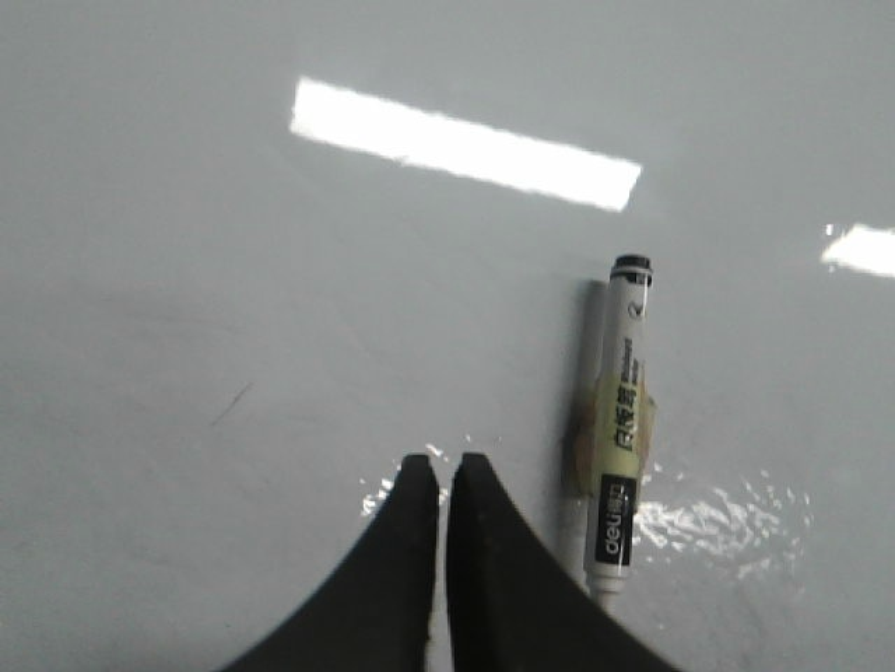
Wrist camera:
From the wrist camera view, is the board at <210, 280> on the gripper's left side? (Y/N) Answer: Y
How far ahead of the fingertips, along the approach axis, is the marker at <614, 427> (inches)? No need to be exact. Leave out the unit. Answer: 4
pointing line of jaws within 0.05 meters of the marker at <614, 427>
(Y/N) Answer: N
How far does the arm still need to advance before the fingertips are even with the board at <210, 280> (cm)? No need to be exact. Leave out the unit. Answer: 11
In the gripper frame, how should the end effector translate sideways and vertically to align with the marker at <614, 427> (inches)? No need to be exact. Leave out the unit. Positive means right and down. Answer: 2, 2
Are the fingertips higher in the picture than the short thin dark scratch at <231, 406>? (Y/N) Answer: N
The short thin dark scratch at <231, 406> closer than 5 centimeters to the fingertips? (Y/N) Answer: N
